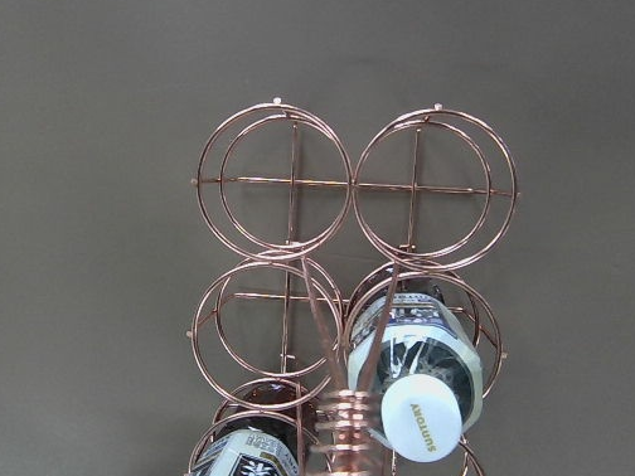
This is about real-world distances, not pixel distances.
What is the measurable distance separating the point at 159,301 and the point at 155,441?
11.6 centimetres

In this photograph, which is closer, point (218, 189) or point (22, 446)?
point (218, 189)

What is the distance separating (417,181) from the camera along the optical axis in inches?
16.86

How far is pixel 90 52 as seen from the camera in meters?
0.44

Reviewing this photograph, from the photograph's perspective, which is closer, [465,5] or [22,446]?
[465,5]

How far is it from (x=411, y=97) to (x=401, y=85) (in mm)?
11

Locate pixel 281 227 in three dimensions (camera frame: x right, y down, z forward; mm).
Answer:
(-27, -8, 440)

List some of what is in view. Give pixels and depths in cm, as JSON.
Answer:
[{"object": "basket", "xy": [275, 179], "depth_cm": 43.5}]

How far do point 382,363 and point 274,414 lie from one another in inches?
5.08

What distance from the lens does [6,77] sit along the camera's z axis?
0.45m

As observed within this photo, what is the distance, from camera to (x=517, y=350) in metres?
0.43

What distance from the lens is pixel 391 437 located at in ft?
0.83

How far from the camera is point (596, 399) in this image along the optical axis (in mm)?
432

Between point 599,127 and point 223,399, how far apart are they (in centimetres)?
33.8

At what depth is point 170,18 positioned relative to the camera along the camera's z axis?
431 millimetres

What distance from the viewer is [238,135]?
43.2cm

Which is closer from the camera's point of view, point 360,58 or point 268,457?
point 268,457

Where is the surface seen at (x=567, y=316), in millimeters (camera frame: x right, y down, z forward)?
(179, 56, 428)
